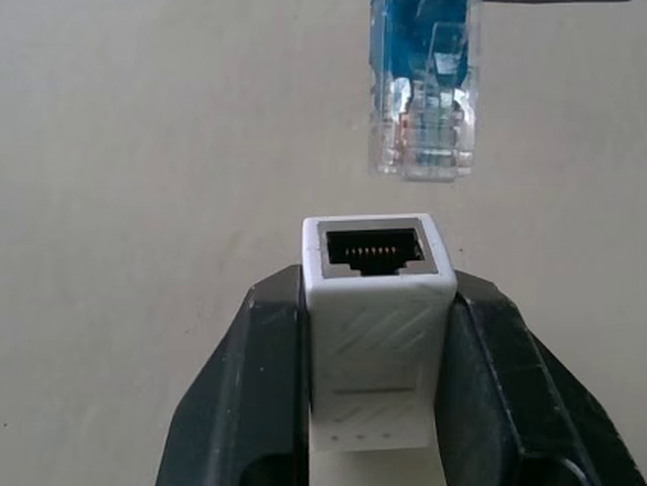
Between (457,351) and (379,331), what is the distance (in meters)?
0.011

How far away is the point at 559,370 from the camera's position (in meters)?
0.069

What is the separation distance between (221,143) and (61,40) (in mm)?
47

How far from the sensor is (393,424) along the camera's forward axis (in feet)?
0.304

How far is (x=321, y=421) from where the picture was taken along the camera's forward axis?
9.2 centimetres

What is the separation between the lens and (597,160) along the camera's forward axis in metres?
0.140

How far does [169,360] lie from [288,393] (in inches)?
1.94

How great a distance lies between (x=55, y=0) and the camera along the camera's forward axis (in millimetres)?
144

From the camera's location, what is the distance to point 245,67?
142mm

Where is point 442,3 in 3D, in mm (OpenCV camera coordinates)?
(13, -26, 67)

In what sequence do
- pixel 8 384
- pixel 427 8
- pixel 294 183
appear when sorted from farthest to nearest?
pixel 294 183 → pixel 8 384 → pixel 427 8

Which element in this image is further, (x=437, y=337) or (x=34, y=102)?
(x=34, y=102)

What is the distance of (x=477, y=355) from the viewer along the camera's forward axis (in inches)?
2.82

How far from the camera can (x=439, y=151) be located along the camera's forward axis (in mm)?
69

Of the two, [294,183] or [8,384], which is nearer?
[8,384]

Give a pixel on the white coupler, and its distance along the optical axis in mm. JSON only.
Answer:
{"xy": [378, 329], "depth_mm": 82}

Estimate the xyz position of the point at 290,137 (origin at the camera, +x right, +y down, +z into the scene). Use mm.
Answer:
(-7, -23, 135)

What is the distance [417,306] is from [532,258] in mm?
54
